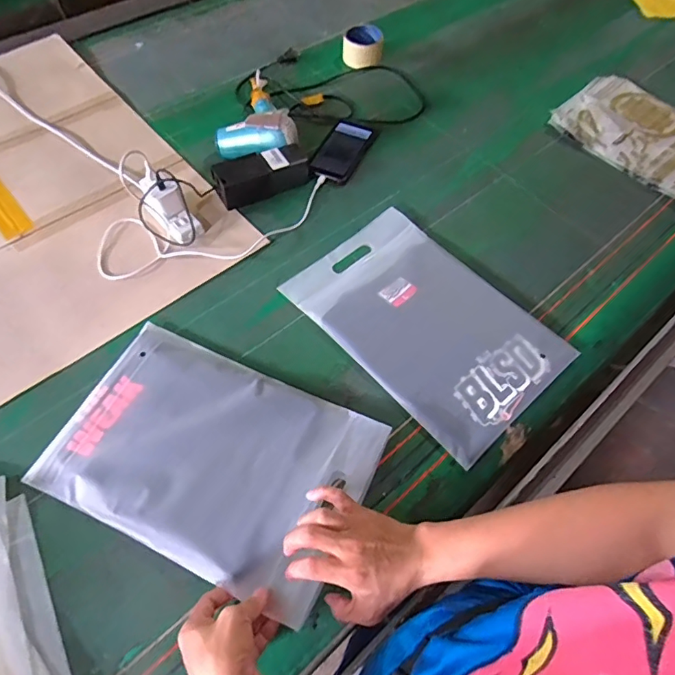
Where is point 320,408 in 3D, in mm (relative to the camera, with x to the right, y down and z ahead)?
(-21, 90, 623)

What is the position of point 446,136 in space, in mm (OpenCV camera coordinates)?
(206, -381, 931)

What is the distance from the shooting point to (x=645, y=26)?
1.265 metres

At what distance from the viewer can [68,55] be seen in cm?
100.0

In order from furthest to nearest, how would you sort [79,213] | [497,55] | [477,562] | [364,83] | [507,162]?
[497,55], [364,83], [507,162], [79,213], [477,562]

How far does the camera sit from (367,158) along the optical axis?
0.899 meters

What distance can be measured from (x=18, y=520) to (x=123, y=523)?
0.122 meters

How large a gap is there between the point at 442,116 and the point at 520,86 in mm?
276

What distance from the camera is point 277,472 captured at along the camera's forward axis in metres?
0.571

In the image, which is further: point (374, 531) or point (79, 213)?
point (79, 213)

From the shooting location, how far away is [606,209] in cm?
82.6

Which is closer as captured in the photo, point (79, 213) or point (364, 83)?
point (79, 213)

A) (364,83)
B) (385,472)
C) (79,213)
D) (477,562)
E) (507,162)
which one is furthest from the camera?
(364,83)

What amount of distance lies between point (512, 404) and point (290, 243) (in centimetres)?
40.9

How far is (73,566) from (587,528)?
1.729ft

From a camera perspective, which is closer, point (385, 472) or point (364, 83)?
point (385, 472)

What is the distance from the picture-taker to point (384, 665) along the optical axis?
1.471 feet

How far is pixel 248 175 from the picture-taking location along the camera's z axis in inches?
31.39

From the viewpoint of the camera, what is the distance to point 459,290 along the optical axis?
728 mm

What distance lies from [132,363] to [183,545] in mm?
247

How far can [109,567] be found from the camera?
0.541 metres

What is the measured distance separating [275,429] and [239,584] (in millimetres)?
173

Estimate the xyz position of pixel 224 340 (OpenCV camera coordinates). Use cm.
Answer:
(-15.9, 0.4, 69.2)
